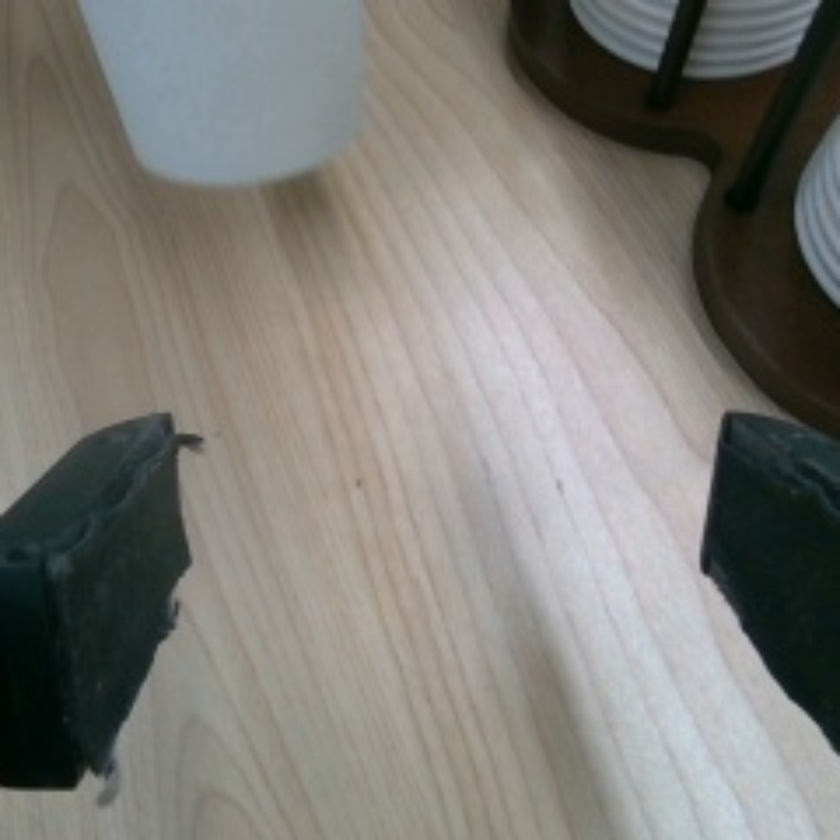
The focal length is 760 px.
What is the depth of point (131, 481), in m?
0.082
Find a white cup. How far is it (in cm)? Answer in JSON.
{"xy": [232, 71], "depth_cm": 14.7}
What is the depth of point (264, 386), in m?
0.194
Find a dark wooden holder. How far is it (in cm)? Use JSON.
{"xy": [831, 372], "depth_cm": 16.9}
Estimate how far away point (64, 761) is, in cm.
6.9
